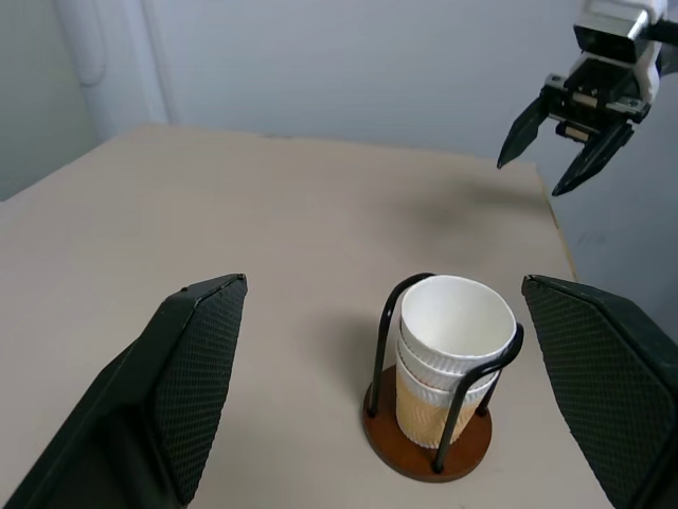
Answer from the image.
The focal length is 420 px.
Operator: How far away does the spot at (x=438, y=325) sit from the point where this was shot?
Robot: 29.6 centimeters
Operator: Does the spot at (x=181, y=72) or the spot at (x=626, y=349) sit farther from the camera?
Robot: The spot at (x=181, y=72)
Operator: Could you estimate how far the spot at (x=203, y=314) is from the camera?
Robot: 7.6 centimeters
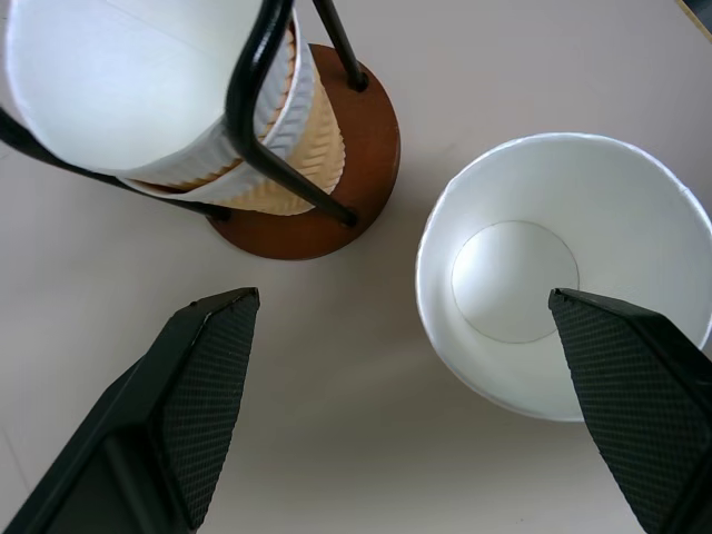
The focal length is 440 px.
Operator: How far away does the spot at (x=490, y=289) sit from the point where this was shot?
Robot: 19.5 centimeters
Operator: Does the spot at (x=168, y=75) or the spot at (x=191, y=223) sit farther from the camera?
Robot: The spot at (x=191, y=223)
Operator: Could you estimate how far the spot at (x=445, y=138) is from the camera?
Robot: 20.6 centimeters
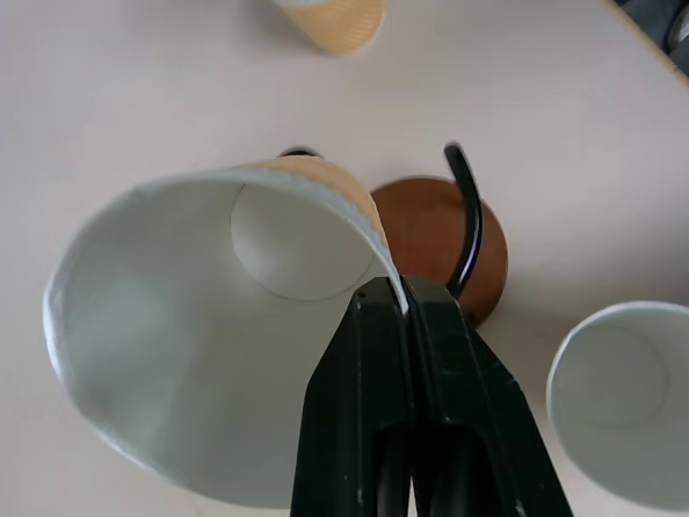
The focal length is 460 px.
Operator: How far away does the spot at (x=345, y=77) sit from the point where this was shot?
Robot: 31.3 centimeters
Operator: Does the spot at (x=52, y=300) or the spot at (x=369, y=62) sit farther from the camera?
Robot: The spot at (x=369, y=62)
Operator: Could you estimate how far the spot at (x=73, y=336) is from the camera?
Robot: 8.6 centimeters
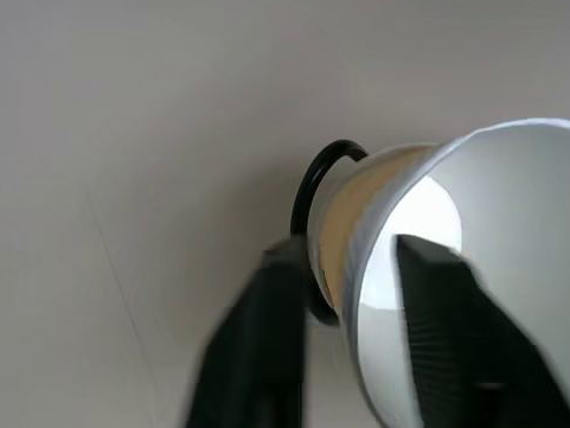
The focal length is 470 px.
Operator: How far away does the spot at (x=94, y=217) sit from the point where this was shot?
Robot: 37.2 centimeters
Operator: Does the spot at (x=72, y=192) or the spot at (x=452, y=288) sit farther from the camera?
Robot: The spot at (x=72, y=192)
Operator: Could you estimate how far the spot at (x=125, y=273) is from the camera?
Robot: 35.5 centimeters
